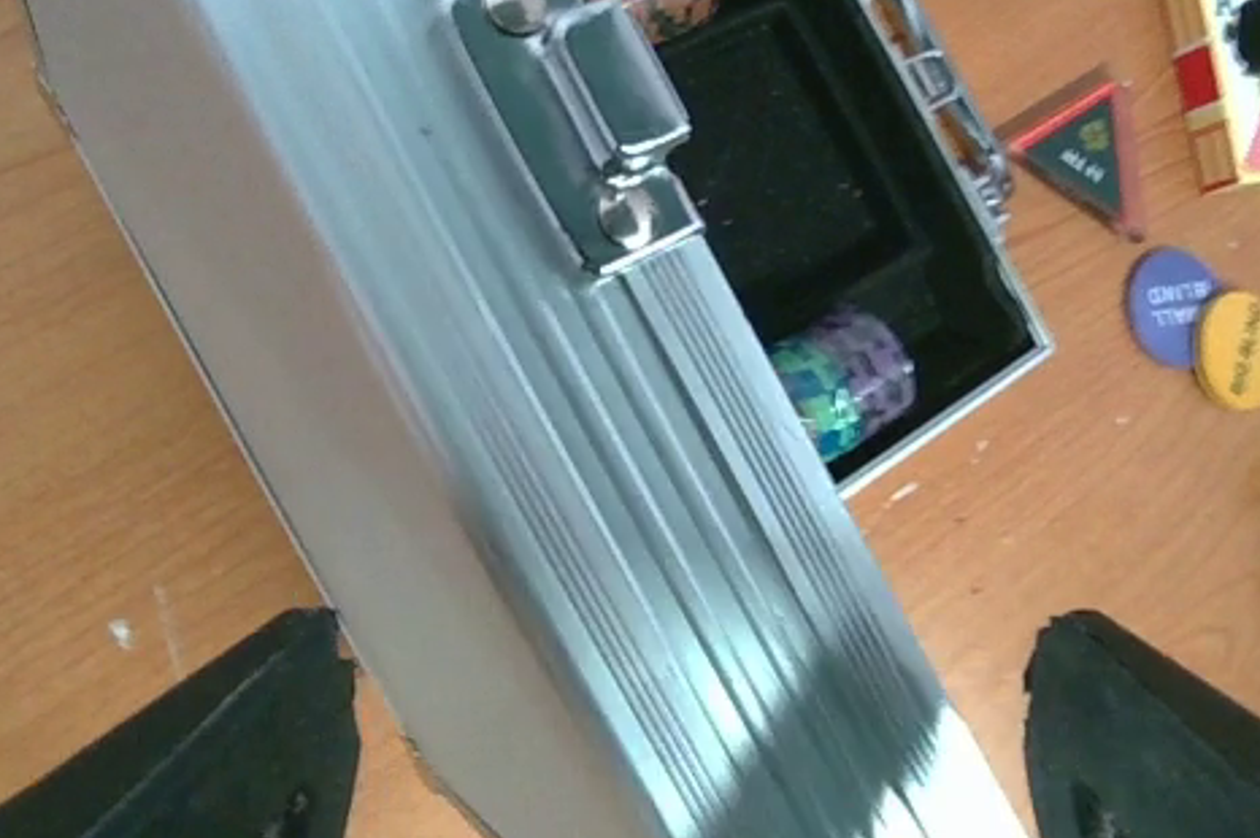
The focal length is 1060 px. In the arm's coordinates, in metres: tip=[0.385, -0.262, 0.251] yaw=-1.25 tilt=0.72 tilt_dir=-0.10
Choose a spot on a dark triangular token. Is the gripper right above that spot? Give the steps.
Dark triangular token: at (1074, 139)
Spot straight below the gripper: (693, 679)
Error right in the image ~ 0.237 m
Error up in the image ~ 0.159 m
Image right, in the arm's axes = (cos(yaw), sin(yaw)) = (cos(-1.25), sin(-1.25)) = (0.315, -0.949)
Image up, in the arm's axes = (-sin(yaw), cos(yaw)) = (0.949, 0.315)
Move = error right * image right + error up * image up = 0.237 * (0.315, -0.949) + 0.159 * (0.949, 0.315) = (0.226, -0.175) m
Goal = tip + move = (0.385, -0.262) + (0.226, -0.175) = (0.611, -0.437) m
Length of the move = sqrt(0.226**2 + (-0.175)**2) = 0.286 m
Lined up (within 0.02 m)? 0.286 >= 0.02, so no
